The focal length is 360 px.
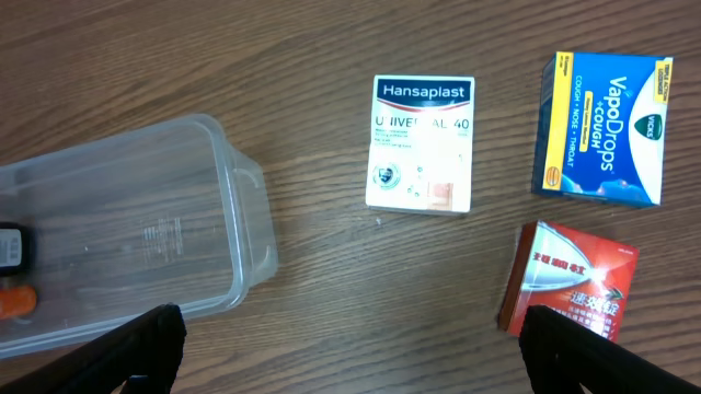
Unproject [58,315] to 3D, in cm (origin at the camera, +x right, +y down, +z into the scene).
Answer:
(-28.5, 11.9, 34.7)

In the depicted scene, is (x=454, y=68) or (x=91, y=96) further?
(x=91, y=96)

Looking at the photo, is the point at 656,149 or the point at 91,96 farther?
the point at 91,96

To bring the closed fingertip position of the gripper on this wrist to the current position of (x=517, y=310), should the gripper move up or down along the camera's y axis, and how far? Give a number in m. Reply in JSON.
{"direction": "down", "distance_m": 0.049}

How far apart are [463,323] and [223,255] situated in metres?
0.219

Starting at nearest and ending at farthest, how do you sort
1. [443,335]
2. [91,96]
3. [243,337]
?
[443,335]
[243,337]
[91,96]

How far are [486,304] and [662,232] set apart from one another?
14.7 cm

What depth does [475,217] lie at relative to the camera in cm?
29.9

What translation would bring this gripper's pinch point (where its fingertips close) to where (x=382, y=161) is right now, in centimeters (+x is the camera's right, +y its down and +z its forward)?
(2.8, -6.2, 18.4)

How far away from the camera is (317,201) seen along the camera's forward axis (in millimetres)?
322

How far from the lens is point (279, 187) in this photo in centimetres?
32.9

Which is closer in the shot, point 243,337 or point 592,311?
point 592,311

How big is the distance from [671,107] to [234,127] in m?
0.377

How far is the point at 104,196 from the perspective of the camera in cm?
35.6

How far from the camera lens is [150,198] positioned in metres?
0.347

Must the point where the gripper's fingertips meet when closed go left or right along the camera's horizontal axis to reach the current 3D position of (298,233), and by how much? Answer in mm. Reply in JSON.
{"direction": "left", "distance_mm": 44}

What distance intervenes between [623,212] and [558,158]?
0.249 ft

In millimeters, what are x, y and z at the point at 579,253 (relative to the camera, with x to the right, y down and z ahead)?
(168, 42, 255)

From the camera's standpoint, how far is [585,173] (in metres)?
0.264

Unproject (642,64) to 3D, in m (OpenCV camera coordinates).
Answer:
(0.224, -0.100, 0.267)

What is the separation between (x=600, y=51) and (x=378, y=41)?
0.191m

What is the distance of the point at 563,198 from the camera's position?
291 mm

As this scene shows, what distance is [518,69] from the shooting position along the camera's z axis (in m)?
0.309

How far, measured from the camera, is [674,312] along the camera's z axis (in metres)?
0.269

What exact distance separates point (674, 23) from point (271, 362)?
1.464 ft

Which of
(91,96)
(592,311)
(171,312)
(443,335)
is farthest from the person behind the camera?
(91,96)

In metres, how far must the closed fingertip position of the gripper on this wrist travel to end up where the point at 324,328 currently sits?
0.228
